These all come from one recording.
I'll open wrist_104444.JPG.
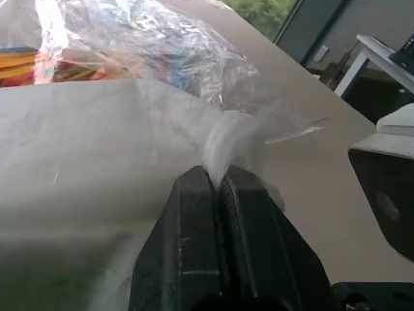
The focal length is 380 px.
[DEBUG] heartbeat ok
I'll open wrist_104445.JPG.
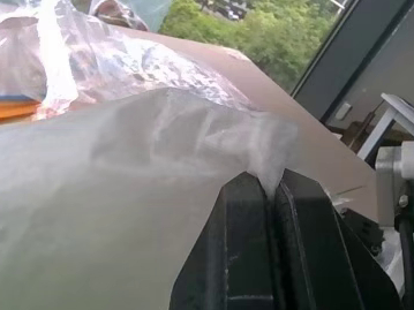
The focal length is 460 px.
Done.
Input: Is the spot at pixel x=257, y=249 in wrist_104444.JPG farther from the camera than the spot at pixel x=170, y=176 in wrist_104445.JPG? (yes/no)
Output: No.
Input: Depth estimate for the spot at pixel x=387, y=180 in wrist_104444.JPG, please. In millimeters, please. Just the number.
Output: 104
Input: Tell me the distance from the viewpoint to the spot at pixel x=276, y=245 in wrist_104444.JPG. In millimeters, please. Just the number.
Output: 66
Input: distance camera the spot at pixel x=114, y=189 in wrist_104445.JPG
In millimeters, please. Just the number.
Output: 106
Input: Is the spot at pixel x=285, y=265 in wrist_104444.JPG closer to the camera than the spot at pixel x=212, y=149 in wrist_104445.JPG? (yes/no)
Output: Yes.
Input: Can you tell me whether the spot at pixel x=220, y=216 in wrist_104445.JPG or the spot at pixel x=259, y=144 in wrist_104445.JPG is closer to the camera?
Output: spot at pixel x=220, y=216 in wrist_104445.JPG
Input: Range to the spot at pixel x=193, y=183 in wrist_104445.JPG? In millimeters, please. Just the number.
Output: 110
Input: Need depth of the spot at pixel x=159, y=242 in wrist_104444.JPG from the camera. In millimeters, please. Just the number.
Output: 68
